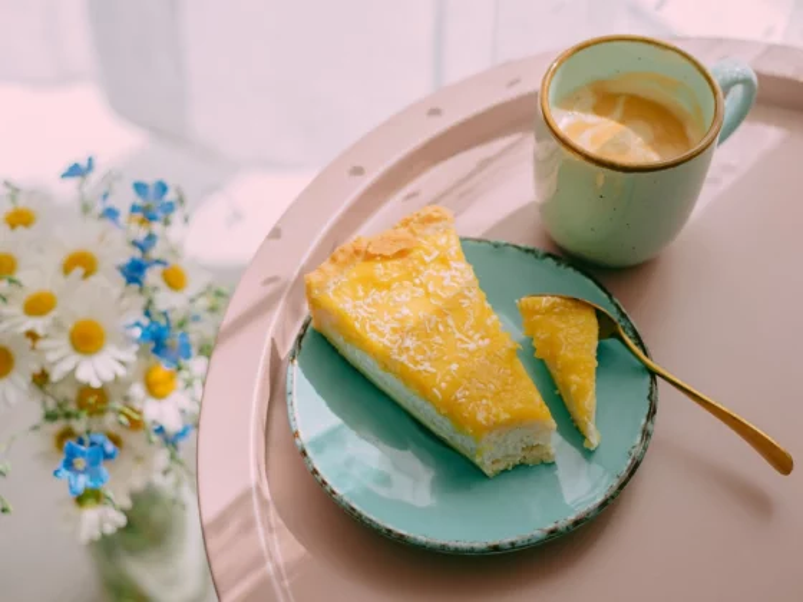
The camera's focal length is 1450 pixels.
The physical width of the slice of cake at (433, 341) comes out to 7.8 cm.
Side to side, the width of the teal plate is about 16.3 cm.
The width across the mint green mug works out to 9.1 cm.
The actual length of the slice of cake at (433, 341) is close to 13.5 cm.
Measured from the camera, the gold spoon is 67.7 cm away.
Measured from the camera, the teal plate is 66.3 cm away.
